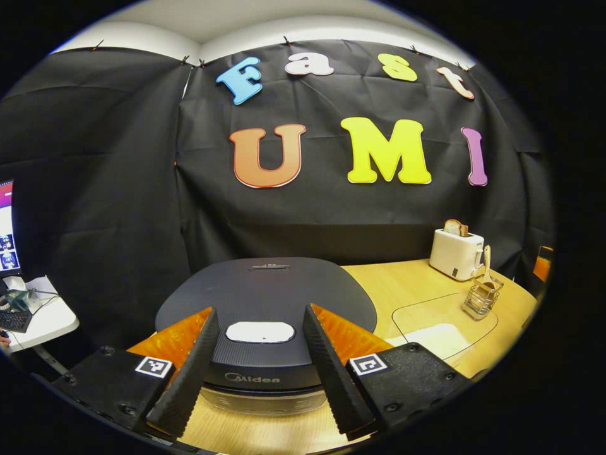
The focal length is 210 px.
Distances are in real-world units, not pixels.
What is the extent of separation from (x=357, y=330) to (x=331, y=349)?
0.027 metres

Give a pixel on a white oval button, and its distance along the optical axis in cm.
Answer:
(260,332), 12.2 cm

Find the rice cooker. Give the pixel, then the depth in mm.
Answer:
(265, 288), 190 mm

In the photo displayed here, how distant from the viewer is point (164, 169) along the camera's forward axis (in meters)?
0.655

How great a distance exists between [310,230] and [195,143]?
2.065 ft

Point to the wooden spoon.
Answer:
(486, 260)

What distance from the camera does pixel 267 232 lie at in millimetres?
713

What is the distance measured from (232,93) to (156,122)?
0.372m

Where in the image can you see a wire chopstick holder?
[481,300]

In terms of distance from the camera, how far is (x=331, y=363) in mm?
73

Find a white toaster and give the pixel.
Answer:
(455, 253)

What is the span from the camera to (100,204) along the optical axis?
42.9 cm

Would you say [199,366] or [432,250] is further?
[432,250]

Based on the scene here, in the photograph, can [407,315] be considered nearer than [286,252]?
Yes

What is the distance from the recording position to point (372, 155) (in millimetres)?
633

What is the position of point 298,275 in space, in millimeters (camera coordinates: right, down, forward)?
(-3, 62, 224)

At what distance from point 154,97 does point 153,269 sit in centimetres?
88.7

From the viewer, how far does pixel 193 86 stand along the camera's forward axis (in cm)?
66.8

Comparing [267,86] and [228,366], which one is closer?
[228,366]

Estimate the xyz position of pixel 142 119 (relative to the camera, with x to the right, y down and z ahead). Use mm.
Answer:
(-631, -531, 515)

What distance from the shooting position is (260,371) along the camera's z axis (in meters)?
0.091

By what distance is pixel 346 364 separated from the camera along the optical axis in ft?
0.225
